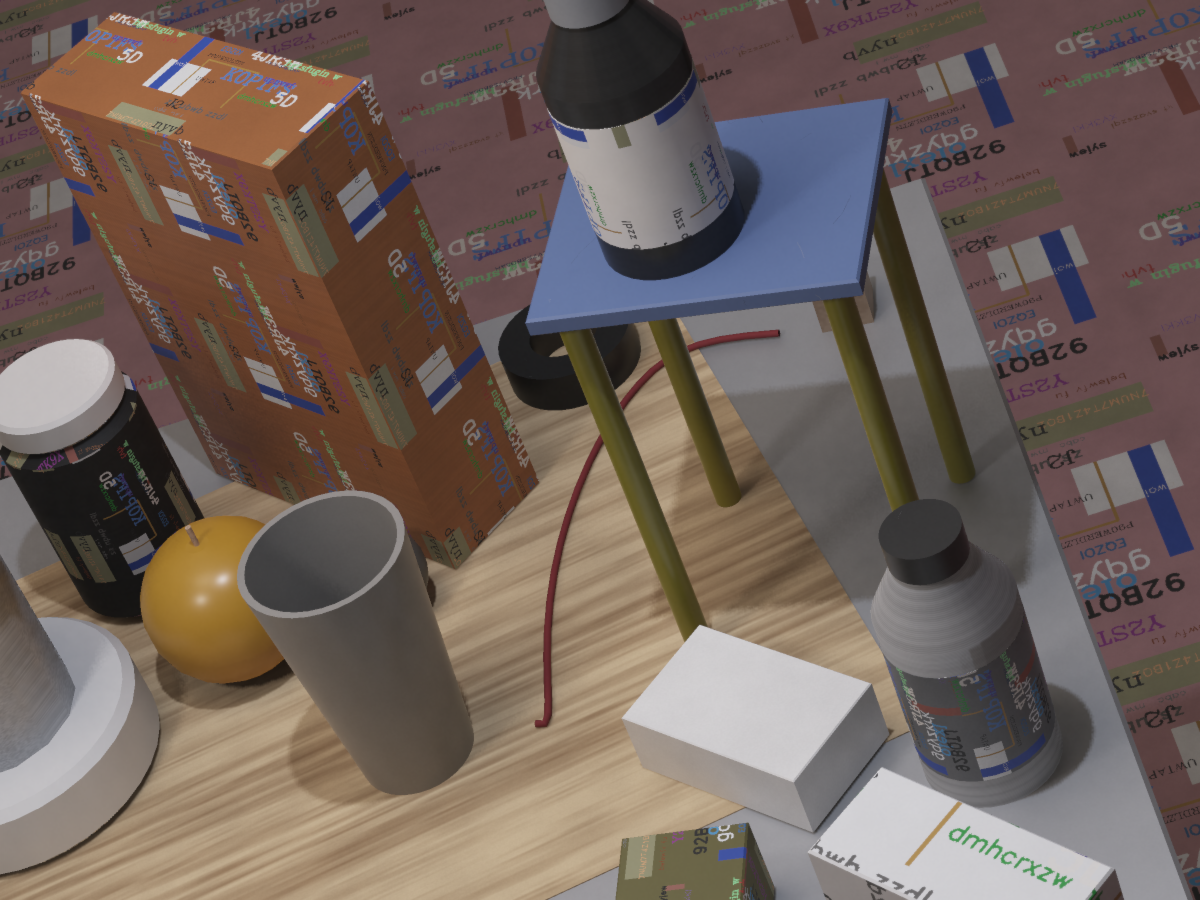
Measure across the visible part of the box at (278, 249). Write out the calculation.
Actual size: about 25.5 cm
Edges: (162, 25), (439, 562)
Apparent size = sqrt((439 - 162)^2 + (562 - 25)^2) = 604 px
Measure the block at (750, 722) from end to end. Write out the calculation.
Actual size: about 9.0 cm
Edges: (650, 684), (864, 766)
Apparent size = sqrt((864 - 650)^2 + (766 - 684)^2) = 229 px
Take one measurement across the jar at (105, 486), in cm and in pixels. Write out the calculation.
Actual size: about 10.4 cm
Edges: (28, 352), (148, 562)
Apparent size = sqrt((148 - 28)^2 + (562 - 352)^2) = 242 px
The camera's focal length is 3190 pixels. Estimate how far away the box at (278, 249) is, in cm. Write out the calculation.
Distance from the camera = focal length * actual size / apparent size = 3190 * 25.5 / 604 = 134.7 cm
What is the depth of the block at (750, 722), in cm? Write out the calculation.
Distance from the camera = focal length * actual size / apparent size = 3190 * 9.0 / 229 = 125.4 cm
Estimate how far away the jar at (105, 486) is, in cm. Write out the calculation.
Distance from the camera = focal length * actual size / apparent size = 3190 * 10.4 / 242 = 137.1 cm
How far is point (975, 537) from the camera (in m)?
1.287
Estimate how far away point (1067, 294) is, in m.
2.444
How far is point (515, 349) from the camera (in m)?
1.434
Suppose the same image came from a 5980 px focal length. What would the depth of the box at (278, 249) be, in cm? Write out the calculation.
Distance from the camera = focal length * actual size / apparent size = 5980 * 25.5 / 604 = 252.5 cm
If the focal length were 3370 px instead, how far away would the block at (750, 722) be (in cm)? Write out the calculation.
Distance from the camera = focal length * actual size / apparent size = 3370 * 9.0 / 229 = 132.4 cm
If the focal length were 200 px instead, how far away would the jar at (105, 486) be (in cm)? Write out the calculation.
Distance from the camera = focal length * actual size / apparent size = 200 * 10.4 / 242 = 8.6 cm
